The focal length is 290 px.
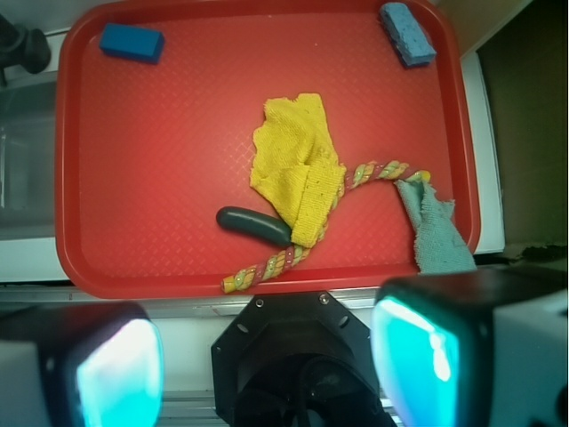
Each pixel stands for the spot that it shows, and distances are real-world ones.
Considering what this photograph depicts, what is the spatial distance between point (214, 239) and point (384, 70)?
22.1cm

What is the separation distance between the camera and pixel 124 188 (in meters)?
0.260

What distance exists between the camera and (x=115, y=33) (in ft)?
0.848

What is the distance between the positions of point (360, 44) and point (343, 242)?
18.7 cm

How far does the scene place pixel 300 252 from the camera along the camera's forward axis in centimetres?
24.6

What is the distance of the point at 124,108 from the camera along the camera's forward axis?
0.865ft

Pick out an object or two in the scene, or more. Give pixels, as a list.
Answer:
- black angular housing [289,348]

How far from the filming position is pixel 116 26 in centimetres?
25.9

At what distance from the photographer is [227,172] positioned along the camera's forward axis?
0.859 feet

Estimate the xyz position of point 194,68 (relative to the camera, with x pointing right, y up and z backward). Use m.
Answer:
(-0.070, 0.138, -0.266)

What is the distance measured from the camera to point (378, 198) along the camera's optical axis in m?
0.260

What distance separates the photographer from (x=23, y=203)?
0.270 m

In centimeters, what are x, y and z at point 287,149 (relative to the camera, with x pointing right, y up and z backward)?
(1.5, 6.0, -25.4)

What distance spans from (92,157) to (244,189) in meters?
0.144

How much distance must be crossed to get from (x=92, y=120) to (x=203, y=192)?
12.6cm
